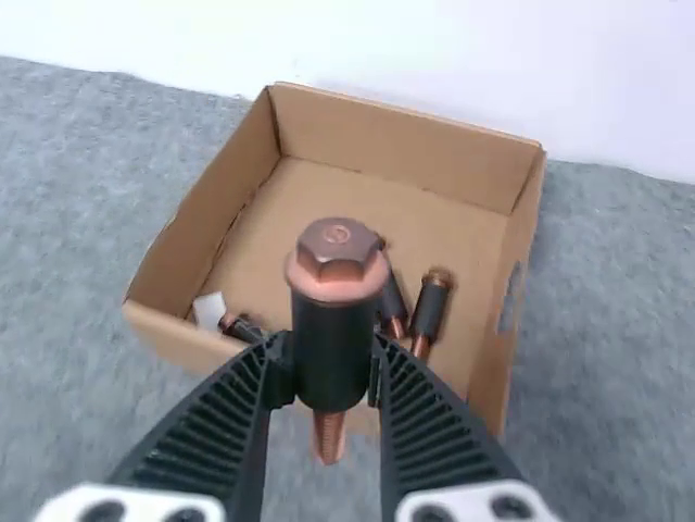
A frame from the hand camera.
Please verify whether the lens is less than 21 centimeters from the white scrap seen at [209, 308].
nope

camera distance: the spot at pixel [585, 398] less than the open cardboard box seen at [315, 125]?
yep

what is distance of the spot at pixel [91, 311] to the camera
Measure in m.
roughly 0.314 meters

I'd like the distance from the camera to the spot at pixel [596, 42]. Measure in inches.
roughly 12.7 inches

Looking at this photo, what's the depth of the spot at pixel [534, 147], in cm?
roughly 31.1 centimeters

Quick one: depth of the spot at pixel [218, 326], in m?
roughly 0.298 meters

